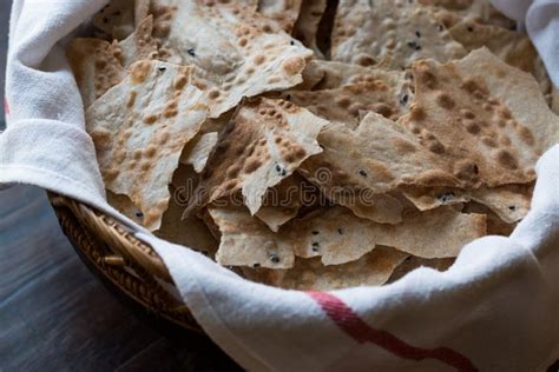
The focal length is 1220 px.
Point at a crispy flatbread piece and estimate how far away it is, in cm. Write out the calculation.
Location: (145, 133)
Edge pixels: (144, 225), (159, 61)
Size in the image = √((159 - 144)² + (225 - 61)²) = 165 px
Real size ≈ 7.2 cm
Depth = focal length · real size / size in the image = 1220 · 7.2 / 165 = 53.2 cm
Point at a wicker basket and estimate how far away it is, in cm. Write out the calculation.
Location: (122, 261)
Edge pixels: (48, 193), (201, 331)
Size in the image = √((201 - 48)² + (331 - 193)²) = 206 px
Real size ≈ 8.0 cm
Depth = focal length · real size / size in the image = 1220 · 8.0 / 206 = 47.4 cm
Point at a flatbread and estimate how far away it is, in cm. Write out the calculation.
Location: (339, 237)
Edge pixels: (221, 244), (485, 230)
Size in the image = √((485 - 221)² + (244 - 230)²) = 264 px
Real size ≈ 10.9 cm
Depth = focal length · real size / size in the image = 1220 · 10.9 / 264 = 50.4 cm
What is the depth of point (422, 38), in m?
0.590
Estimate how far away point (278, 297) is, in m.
0.438
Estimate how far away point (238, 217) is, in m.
0.505
